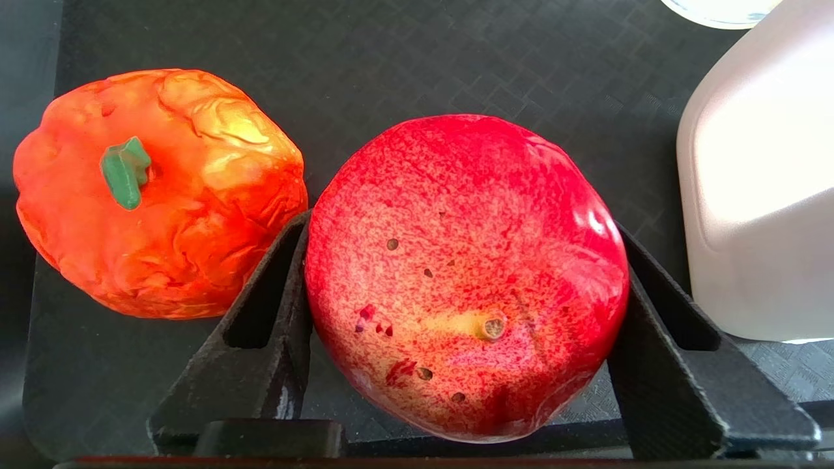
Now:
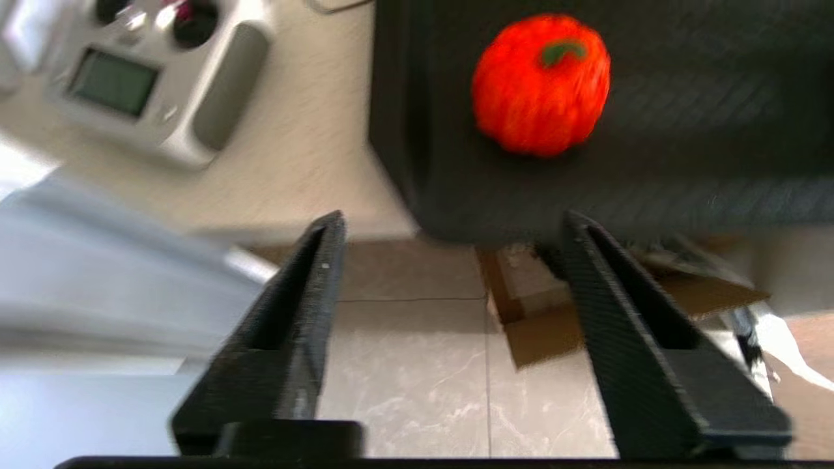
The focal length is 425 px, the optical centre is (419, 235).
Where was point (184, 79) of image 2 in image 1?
out of view
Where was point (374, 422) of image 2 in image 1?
hidden
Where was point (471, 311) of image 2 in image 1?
hidden
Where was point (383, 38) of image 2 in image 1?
out of view
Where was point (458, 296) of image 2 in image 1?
hidden
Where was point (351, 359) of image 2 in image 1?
hidden
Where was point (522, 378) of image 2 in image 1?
hidden
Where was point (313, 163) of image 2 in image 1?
out of view
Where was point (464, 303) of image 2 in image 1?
hidden
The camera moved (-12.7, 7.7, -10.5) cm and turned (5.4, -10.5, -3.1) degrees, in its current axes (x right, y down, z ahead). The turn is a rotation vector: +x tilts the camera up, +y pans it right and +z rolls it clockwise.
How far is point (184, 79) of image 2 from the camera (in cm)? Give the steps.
In image 1: out of view, so can't triangulate
Estimated depth ≈ 32.9 cm
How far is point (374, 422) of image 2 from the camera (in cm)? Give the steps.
In image 1: hidden, so can't triangulate
Estimated depth ≈ 107.2 cm
